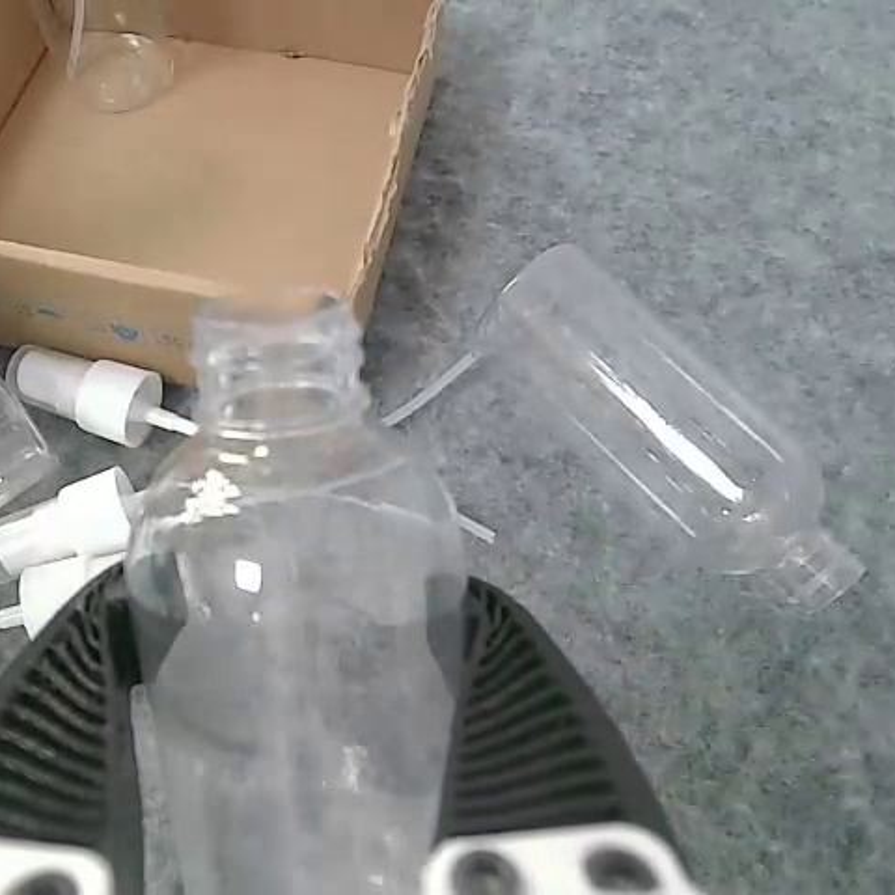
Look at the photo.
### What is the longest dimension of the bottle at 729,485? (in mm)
136

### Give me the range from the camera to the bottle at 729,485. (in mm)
248

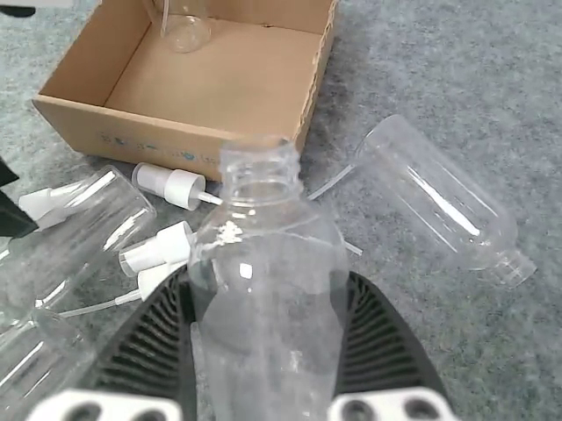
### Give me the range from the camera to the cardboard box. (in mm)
308

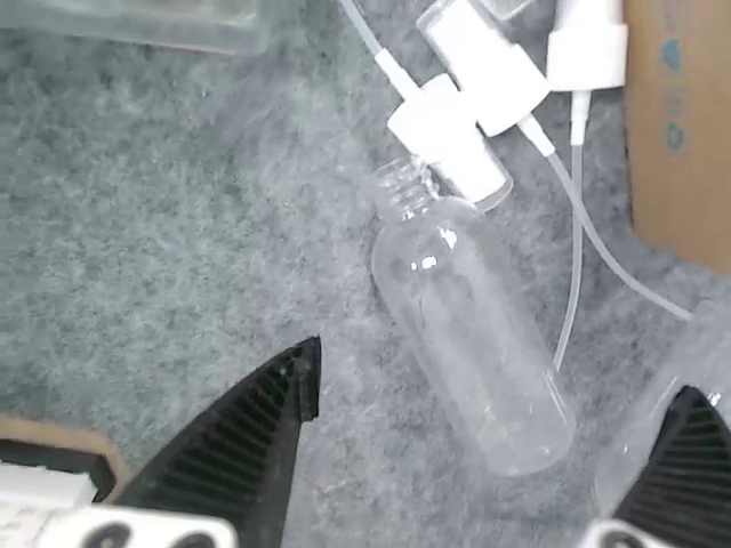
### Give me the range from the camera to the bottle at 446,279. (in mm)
194

